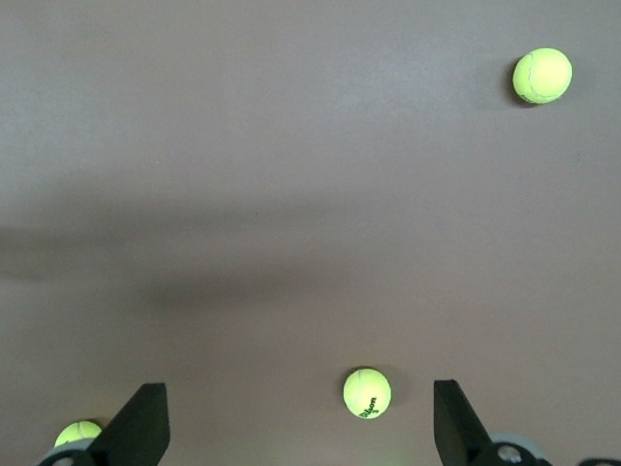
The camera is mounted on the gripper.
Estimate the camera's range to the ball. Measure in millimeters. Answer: roughly 639 mm
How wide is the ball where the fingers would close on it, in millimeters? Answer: roughly 71 mm
